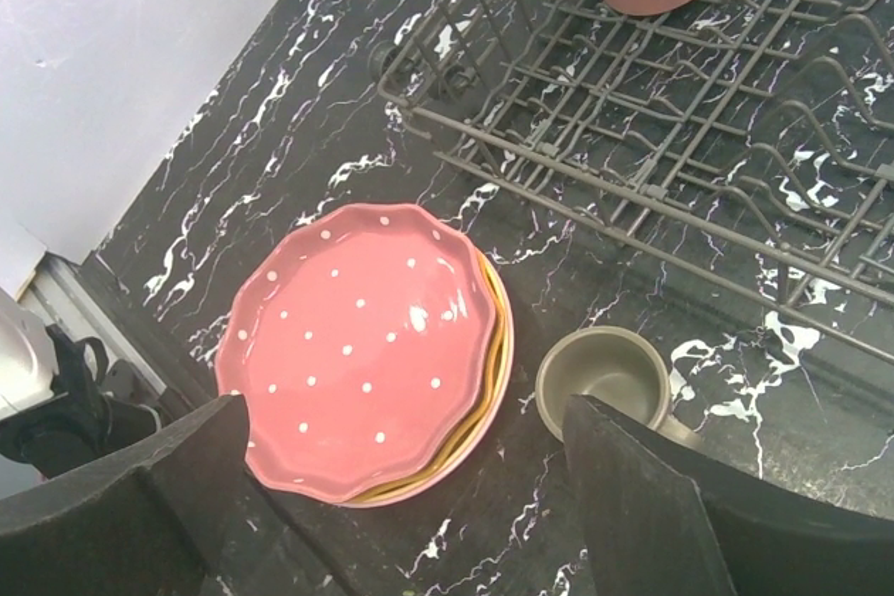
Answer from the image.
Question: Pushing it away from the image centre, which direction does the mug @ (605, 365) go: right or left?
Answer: right

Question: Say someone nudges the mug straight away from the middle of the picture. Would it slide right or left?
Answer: right

